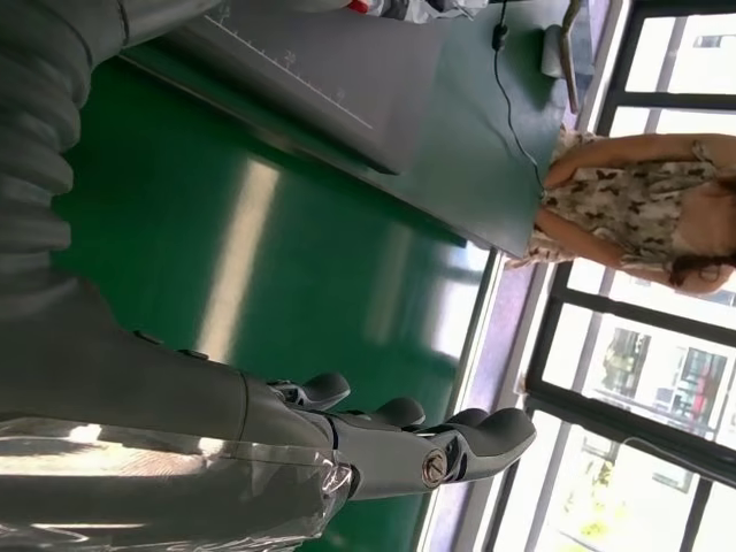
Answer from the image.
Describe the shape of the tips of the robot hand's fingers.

The fingertips are smooth and rounded.

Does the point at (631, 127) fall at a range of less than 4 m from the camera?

Yes

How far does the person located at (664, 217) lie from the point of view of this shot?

The depth is 1.04 m.

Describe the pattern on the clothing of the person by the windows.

dark butterfly-like shapes on a pale background

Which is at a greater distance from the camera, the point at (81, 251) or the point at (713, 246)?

My answer is the point at (713, 246).

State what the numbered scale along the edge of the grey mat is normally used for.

measuring lengths

